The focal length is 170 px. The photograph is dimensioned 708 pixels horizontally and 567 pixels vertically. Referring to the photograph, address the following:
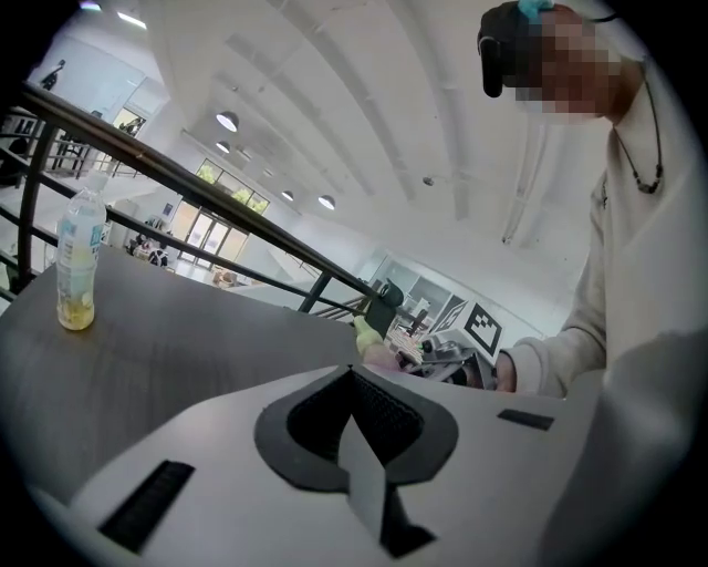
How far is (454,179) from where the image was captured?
2.501 metres

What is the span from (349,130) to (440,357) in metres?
4.541

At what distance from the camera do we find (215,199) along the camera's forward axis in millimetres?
432

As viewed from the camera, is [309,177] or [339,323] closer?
[339,323]

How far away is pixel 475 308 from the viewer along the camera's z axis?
18.3cm

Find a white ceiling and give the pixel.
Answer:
(332, 100)

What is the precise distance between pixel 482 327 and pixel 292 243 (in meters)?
0.725

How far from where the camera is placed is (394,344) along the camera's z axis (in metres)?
1.431

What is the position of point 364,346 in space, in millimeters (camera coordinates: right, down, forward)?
(17, 77, 192)

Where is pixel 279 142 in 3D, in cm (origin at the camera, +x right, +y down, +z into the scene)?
(-231.7, -457.8, 429.7)

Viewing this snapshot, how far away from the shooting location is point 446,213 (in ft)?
12.027

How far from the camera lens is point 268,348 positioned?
386mm

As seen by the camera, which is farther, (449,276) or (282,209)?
(282,209)

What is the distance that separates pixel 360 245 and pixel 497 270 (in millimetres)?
3626

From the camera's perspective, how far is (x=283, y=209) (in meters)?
6.859

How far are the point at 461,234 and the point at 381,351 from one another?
4219 mm

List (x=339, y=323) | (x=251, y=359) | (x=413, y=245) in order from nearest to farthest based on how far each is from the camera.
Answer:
(x=251, y=359), (x=339, y=323), (x=413, y=245)

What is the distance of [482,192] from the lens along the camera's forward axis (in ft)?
7.836
